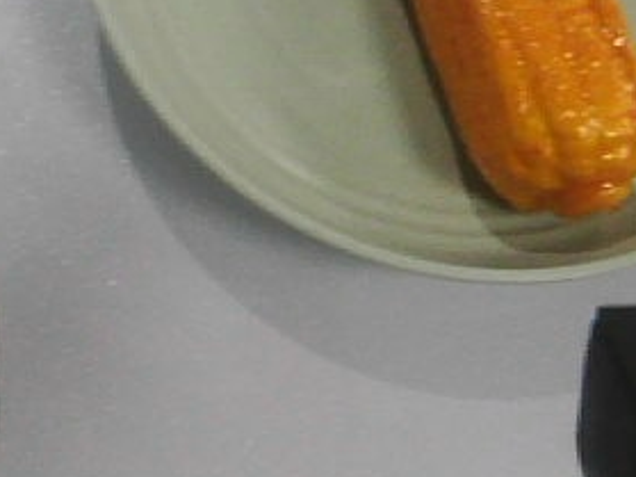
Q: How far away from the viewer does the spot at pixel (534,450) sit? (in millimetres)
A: roughly 265 mm
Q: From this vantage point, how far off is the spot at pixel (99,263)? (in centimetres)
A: roughly 25.8 cm
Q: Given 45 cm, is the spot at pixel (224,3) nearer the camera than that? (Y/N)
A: Y
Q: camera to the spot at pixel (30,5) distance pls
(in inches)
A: roughly 10.6 in
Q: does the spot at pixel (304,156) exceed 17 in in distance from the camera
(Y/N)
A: N
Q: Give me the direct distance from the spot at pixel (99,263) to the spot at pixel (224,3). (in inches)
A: roughly 2.7 in
